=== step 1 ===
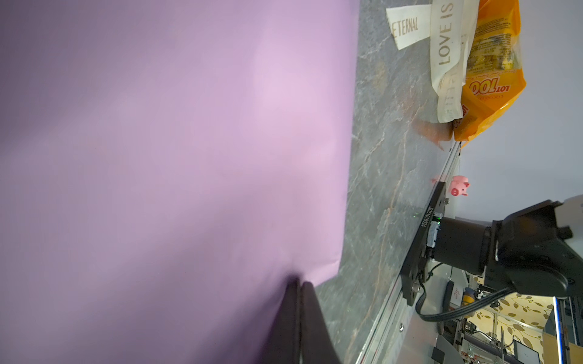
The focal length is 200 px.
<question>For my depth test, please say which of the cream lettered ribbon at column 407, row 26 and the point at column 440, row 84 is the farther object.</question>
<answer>The point at column 440, row 84</answer>
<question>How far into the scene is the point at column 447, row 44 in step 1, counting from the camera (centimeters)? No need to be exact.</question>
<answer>20 centimeters</answer>
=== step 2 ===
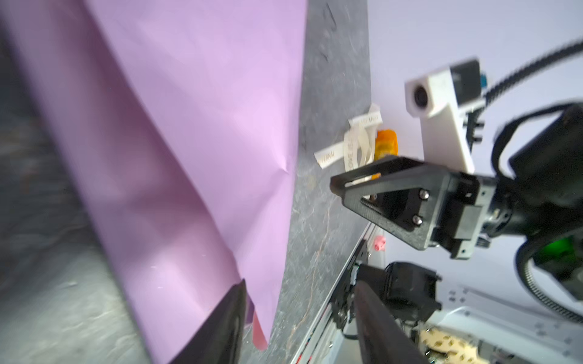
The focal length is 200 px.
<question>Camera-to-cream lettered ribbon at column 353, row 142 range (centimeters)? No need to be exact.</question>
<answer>39 centimeters</answer>
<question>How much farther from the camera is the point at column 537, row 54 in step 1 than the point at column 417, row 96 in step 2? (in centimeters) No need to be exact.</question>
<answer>18 centimeters</answer>
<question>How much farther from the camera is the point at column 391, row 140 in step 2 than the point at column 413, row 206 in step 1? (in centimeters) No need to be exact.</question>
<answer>27 centimeters</answer>
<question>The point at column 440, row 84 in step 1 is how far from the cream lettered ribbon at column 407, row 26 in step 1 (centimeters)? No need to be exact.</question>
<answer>12 centimeters</answer>
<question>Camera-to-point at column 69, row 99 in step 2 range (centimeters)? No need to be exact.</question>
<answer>9 centimeters</answer>
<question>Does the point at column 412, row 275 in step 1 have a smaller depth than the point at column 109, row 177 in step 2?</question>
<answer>No</answer>
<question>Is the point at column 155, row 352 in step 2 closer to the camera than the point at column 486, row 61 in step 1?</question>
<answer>Yes</answer>
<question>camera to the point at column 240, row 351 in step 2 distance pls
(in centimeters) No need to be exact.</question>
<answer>9 centimeters</answer>
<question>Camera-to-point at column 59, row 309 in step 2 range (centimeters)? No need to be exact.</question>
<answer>10 centimeters</answer>
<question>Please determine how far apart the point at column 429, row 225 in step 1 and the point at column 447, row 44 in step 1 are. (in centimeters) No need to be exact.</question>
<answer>20 centimeters</answer>
